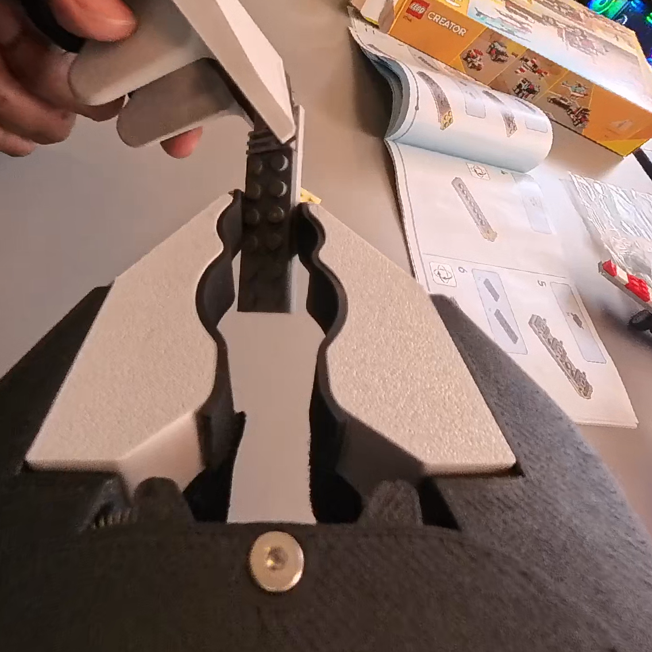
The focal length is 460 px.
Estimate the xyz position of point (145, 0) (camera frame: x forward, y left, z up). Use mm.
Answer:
(126, 58, 105)

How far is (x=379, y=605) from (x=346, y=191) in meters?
0.263

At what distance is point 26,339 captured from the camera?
18.0 cm

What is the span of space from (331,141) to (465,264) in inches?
4.78

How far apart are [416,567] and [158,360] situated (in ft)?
0.157

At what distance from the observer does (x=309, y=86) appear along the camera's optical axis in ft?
1.057

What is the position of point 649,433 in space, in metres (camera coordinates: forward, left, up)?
(0.300, -0.180, -0.053)

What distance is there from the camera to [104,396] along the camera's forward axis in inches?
2.85

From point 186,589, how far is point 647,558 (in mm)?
54

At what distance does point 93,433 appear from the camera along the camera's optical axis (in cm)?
6.8

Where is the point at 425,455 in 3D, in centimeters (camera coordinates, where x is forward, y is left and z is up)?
(7.2, -1.3, -1.7)

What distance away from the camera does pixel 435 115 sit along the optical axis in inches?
12.17

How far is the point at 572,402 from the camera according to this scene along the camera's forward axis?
28.5 centimetres

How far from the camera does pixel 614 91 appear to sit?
0.408 meters

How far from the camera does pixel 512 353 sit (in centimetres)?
28.4

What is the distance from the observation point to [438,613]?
0.180ft
